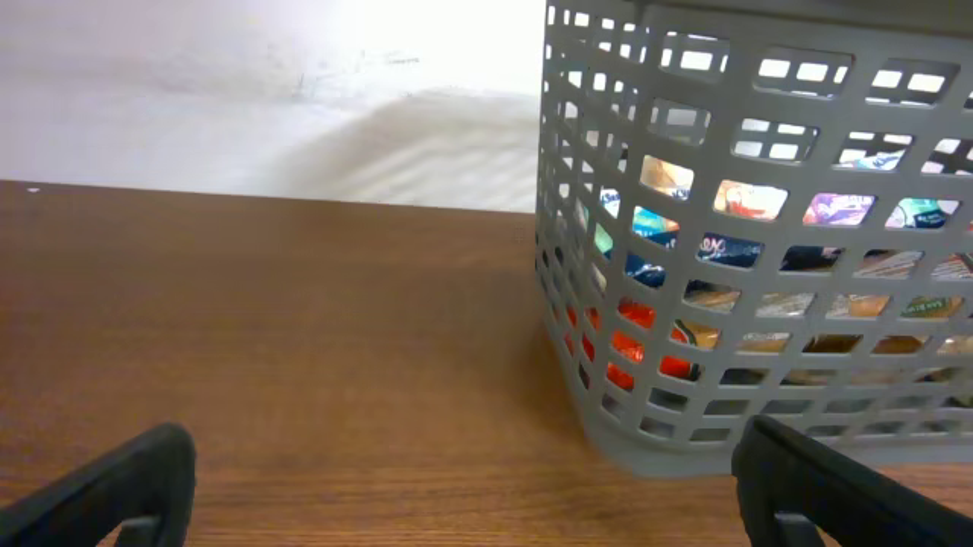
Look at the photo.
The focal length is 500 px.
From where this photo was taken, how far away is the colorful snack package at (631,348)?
25.3 centimeters.
